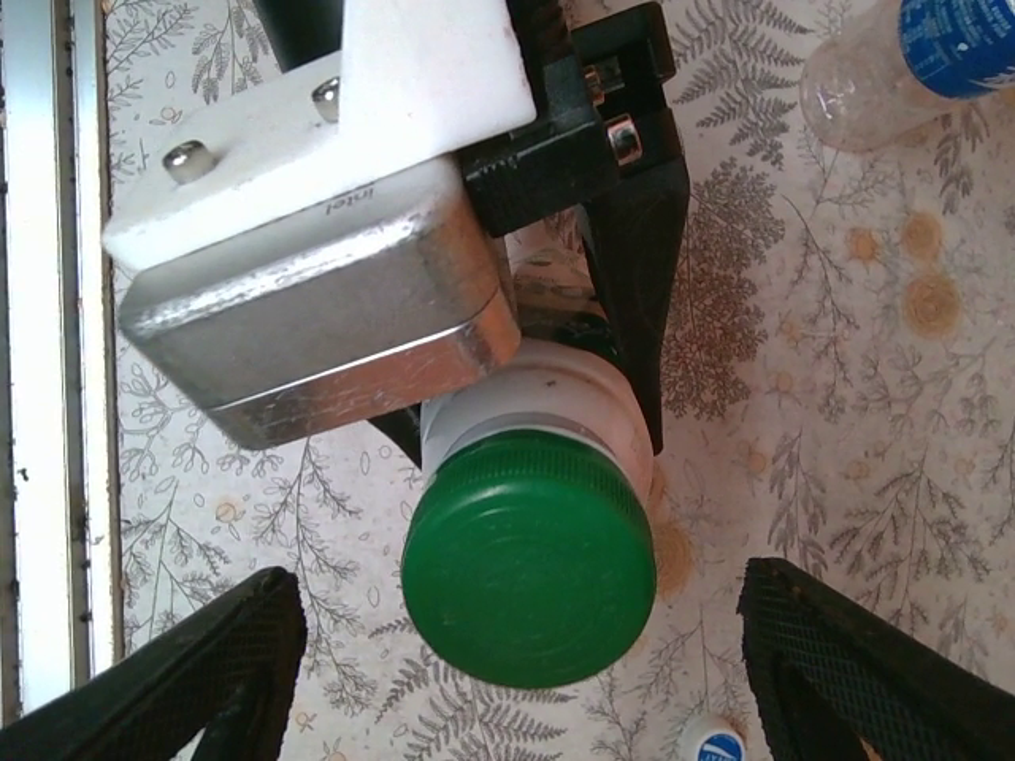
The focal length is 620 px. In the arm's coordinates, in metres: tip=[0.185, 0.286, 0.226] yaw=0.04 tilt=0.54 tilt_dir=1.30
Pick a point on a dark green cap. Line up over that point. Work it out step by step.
Dark green cap: pixel (528, 557)
Going straight down, the gripper lands at: (522, 592)
Error right in the picture ≈ -0.001 m
Error up in the picture ≈ 0.007 m
Picture right, in the arm's axes = (cos(yaw), sin(yaw)) = (cos(0.04), sin(0.04)) = (0.999, 0.040)
Picture up, in the arm's axes = (-sin(yaw), cos(yaw)) = (-0.040, 0.999)
Move = error right · picture right + error up · picture up = -0.001 · (0.999, 0.040) + 0.007 · (-0.040, 0.999) = (-0.001, 0.007) m
New position = tip + move = (0.185, 0.286) + (-0.001, 0.007) = (0.184, 0.293) m
Distance to move = √((-0.001)² + 0.007²) = 0.007 m
Already lined up (within 0.02 m)? 0.007 < 0.02, so yes
